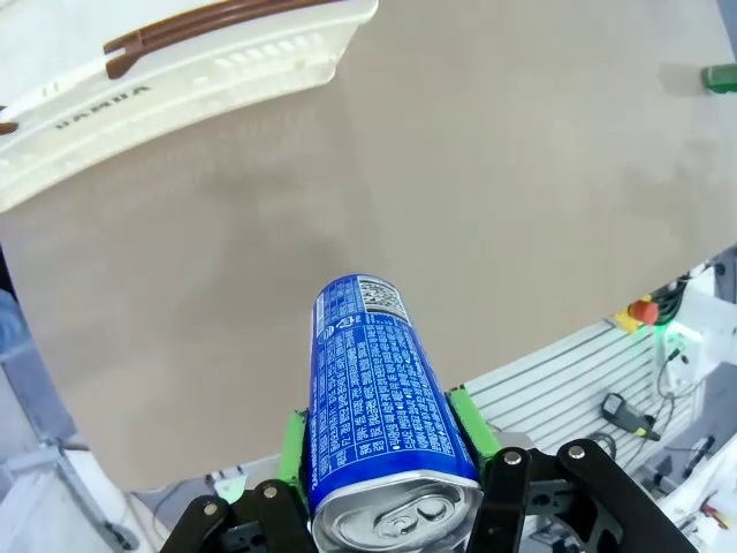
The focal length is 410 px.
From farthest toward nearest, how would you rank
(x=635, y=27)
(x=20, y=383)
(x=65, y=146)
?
(x=20, y=383), (x=635, y=27), (x=65, y=146)

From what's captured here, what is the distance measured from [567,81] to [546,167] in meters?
0.122

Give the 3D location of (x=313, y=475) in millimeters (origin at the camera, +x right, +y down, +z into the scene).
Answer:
(-17, 47, 102)

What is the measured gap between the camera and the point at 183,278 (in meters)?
0.377

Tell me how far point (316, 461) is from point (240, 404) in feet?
1.158

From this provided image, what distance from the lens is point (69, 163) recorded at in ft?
0.940

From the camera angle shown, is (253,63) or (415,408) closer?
(415,408)

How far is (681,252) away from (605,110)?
11.08 inches

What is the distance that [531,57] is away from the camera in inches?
16.40

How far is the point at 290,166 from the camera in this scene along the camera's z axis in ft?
1.245

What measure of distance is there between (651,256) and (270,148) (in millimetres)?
548

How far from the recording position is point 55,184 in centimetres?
31.4

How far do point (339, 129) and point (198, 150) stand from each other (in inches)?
5.40

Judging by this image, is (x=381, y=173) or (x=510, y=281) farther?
(x=510, y=281)

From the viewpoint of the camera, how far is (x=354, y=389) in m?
0.122

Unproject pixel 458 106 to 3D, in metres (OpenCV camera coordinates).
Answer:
(0.087, -0.205, 0.408)

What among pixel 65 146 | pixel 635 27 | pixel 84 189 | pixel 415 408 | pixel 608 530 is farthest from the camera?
pixel 635 27

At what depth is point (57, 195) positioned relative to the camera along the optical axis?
31.8 cm

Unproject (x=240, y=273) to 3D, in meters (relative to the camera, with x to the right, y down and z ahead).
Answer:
(-0.135, -0.025, 0.392)

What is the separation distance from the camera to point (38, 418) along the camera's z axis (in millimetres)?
1149

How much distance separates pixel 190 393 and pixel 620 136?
62.5 cm

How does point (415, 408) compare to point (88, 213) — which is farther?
point (88, 213)

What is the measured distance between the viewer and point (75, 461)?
1245 mm
